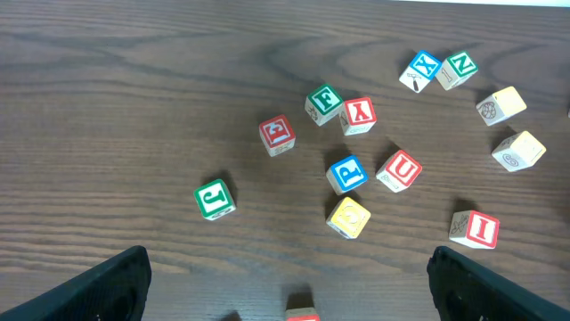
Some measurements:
To carry something from the yellow cube at column 347, row 219 over to the green-edged cube at column 216, row 204, which direction in the camera image does the arm travel, right or left? -> left
Tracing a straight line with your finger from the yellow cube at column 347, row 219 toward the green-edged cube at column 216, row 204, do you move left or right? -> left
